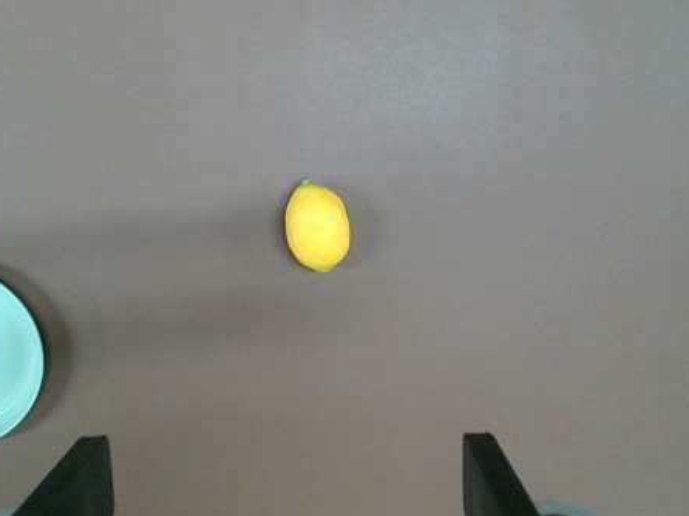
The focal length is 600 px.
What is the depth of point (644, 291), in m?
0.628
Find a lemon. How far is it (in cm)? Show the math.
Location: (319, 234)
Opposite edges: (318, 184), (318, 271)
Span in pixels = 271 - 184 = 87 px
True span ≈ 8.2 cm
Depth = focal length · true span / span in pixels = 600 · 8.2 / 87 = 56.6 cm
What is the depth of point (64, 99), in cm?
58.9
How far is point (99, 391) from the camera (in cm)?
63.3
